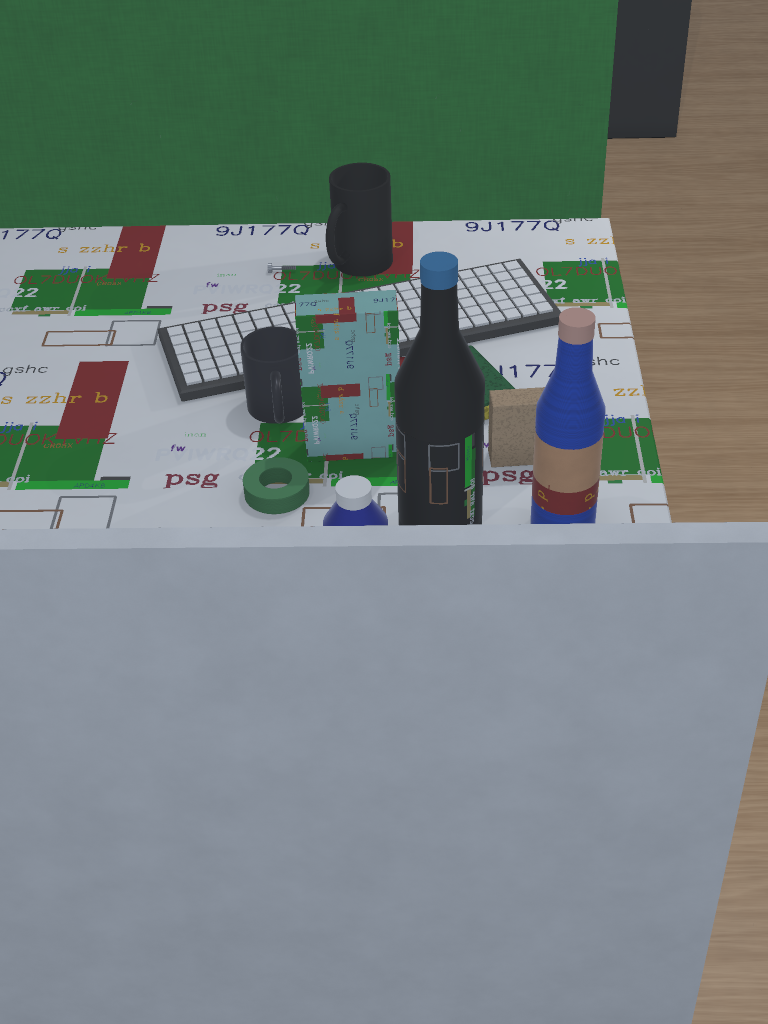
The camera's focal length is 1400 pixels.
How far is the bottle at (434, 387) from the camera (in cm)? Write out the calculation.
Physical span: about 7.4 cm
Endpoints: (395, 387), (484, 387)
Apparent span = 484 - 395 = 89 px
Distance = focal length * physical span / apparent span = 1400 * 7.4 / 89 = 116.4 cm
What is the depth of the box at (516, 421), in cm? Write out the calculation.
Physical span: about 7.8 cm
Endpoints: (515, 465), (517, 389)
Apparent span = sqrt((517 - 515)^2 + (465 - 389)^2) = 76 px
Distance = focal length * physical span / apparent span = 1400 * 7.8 / 76 = 143.7 cm
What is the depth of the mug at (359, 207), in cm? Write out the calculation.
Physical span: about 13.1 cm
Endpoints: (359, 163), (359, 276)
Apparent span = 276 - 163 = 113 px
Distance = focal length * physical span / apparent span = 1400 * 13.1 / 113 = 162.3 cm
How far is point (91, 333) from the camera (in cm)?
158.3
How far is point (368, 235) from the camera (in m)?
1.623
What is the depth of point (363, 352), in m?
1.313
